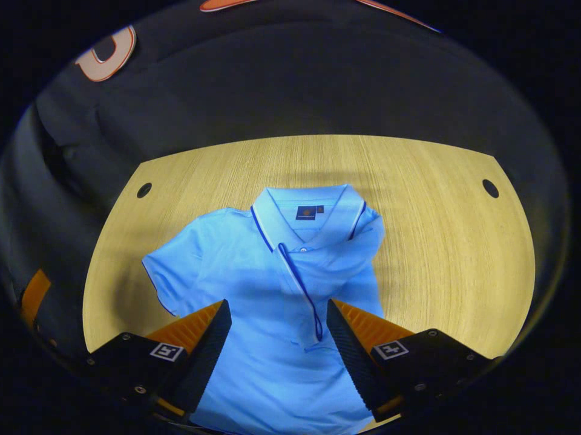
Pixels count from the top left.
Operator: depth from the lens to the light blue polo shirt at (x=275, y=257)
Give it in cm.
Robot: Maybe 26.1 centimetres.
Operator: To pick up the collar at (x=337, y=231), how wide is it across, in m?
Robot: Somewhere near 0.157 metres.
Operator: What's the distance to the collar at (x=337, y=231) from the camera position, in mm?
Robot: Roughly 259 millimetres from the viewpoint.
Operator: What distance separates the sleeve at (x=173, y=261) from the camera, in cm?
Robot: Its depth is about 29.1 centimetres.
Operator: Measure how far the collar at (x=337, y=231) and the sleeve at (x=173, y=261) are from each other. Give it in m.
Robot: Approximately 0.269 metres.
